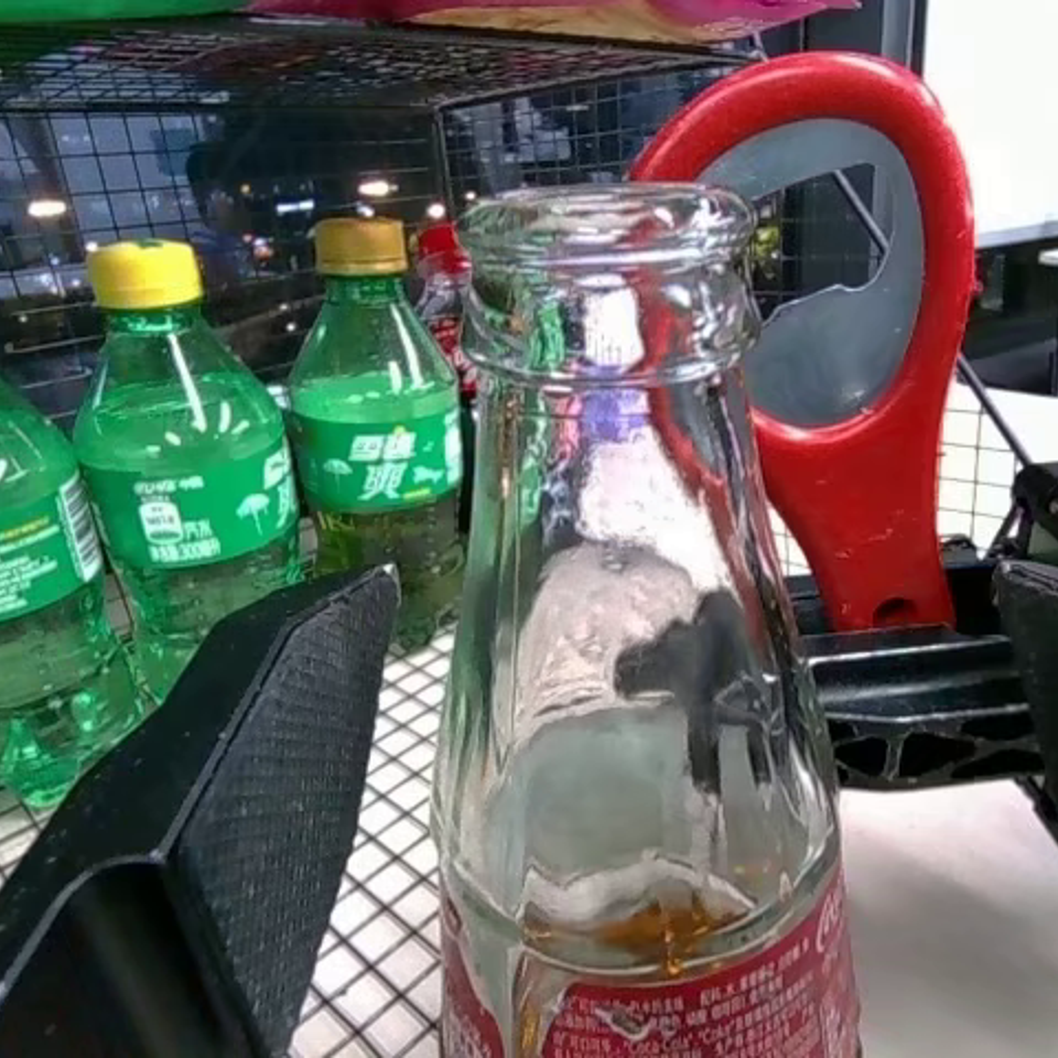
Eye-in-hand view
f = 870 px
(1) In a left-right mirrored copy of the photo, which side of the cap @ 148,274 is the cola bottle @ 618,347 on, right or left?
Solution: left
(2) If a person looks straight into the lens, is the cola bottle @ 618,347 on their left side relative to the cap @ 148,274?
Solution: yes
(3) If the cola bottle @ 618,347 and the cap @ 148,274 were towed in a line straight toward the camera, would the cola bottle @ 618,347 be in front?
Solution: yes
(4) Flicking between left and right images of a stereo camera here, which would appear to jump less: the cola bottle @ 618,347 or the cap @ 148,274?
Solution: the cap
